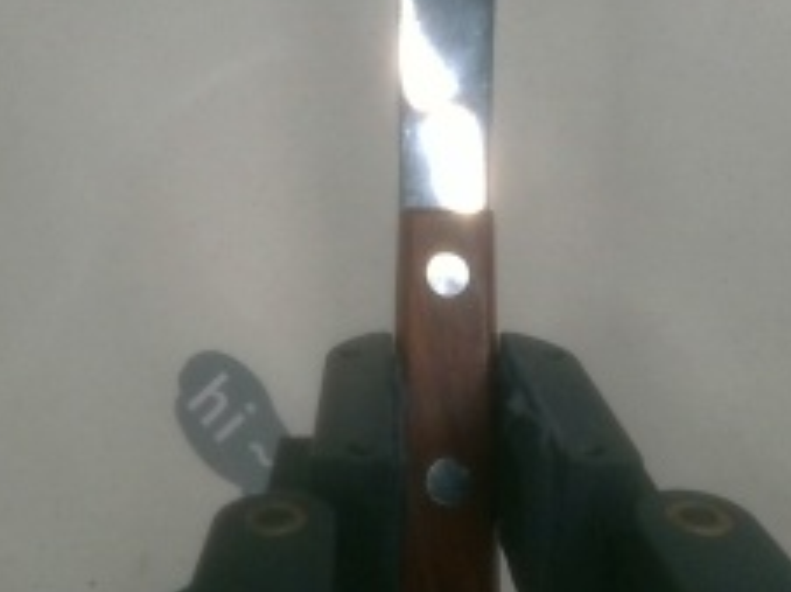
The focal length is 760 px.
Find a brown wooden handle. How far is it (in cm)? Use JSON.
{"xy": [442, 450], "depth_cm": 8.9}
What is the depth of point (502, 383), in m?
0.090
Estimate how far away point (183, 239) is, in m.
0.167
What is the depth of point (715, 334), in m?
0.151
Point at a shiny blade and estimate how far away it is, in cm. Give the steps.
Location: (446, 64)
Opposite edges: (400, 68), (491, 68)
Span in pixels = 491 - 400 = 91 px
Physical span ≈ 1.1 cm
Depth = focal length × physical span / span in pixels = 760 × 1.1 / 91 = 9.2 cm
